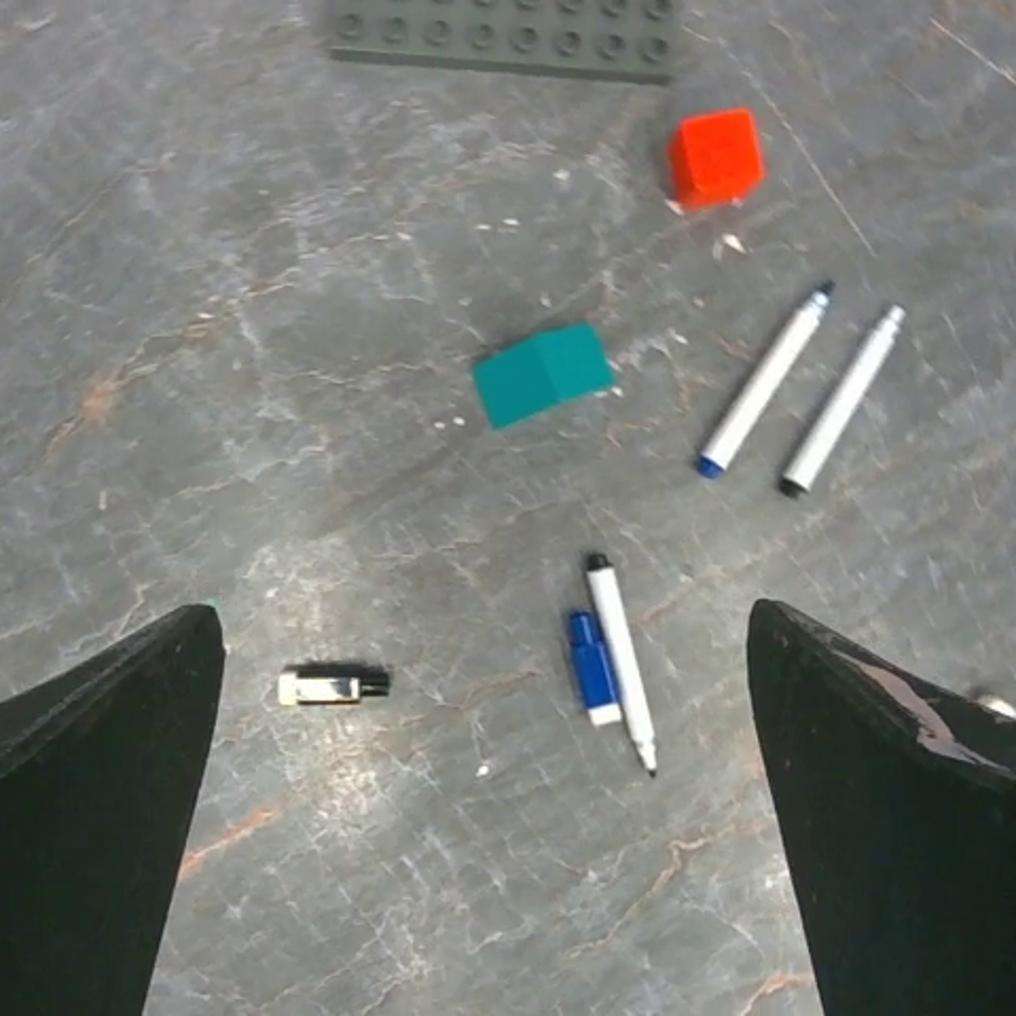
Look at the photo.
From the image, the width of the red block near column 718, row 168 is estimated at 3.0 centimetres.
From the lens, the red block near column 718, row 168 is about 32.1 centimetres away.
